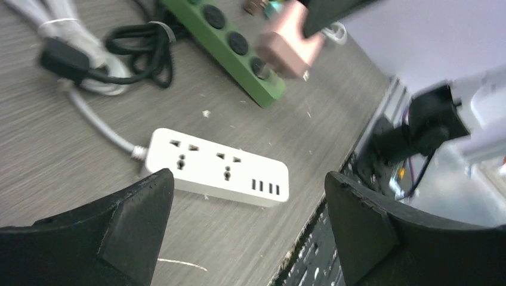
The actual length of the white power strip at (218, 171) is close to 0.158 m.
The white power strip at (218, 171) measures 0.056 m across.
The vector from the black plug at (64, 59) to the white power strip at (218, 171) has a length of 0.162 m.
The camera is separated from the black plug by 0.204 m.
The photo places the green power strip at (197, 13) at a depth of 0.320 m.
